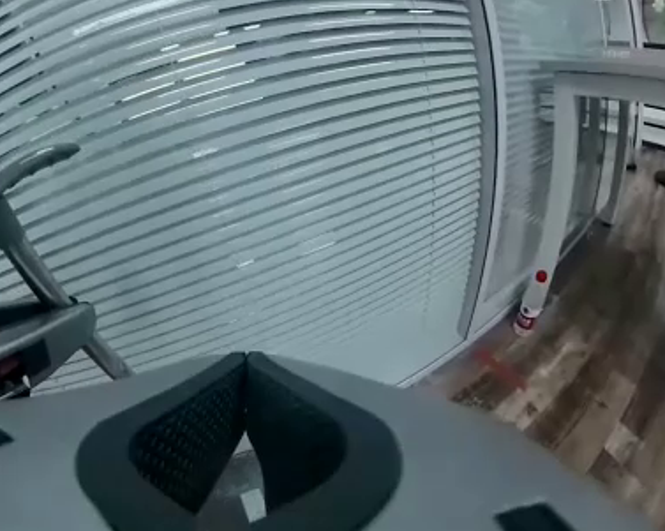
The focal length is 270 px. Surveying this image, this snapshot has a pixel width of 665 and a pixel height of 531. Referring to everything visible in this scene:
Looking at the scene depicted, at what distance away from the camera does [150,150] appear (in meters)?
0.212

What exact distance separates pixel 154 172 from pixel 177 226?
0.069 m

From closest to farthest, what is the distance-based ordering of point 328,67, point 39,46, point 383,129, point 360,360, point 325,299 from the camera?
point 39,46
point 328,67
point 383,129
point 325,299
point 360,360

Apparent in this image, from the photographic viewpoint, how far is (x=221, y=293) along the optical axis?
33.2cm

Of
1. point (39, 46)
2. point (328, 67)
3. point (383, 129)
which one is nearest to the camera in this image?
point (39, 46)

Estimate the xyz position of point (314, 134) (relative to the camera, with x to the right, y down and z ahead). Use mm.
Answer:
(-15, -155, 297)

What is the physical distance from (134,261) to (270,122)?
9.07 inches

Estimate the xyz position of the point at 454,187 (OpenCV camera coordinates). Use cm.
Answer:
(22.2, -13.1, 47.0)

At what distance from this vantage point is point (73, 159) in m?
0.170

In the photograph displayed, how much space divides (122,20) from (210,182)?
0.199 m

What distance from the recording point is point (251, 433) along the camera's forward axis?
0.334 ft

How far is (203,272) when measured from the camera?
305mm

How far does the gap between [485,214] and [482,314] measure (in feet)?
1.008

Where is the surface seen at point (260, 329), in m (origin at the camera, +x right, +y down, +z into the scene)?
(-0.105, 0.098, 0.391)

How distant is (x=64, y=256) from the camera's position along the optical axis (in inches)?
8.05

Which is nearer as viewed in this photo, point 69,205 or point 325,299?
point 69,205

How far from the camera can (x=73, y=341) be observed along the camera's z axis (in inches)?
4.68

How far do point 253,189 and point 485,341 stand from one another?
30.14 inches

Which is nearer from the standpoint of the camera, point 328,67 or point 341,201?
point 328,67

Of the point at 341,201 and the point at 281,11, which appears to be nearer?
the point at 281,11

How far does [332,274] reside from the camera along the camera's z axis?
0.414 metres

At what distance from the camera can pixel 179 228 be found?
0.870 ft

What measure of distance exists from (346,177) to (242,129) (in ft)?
0.495
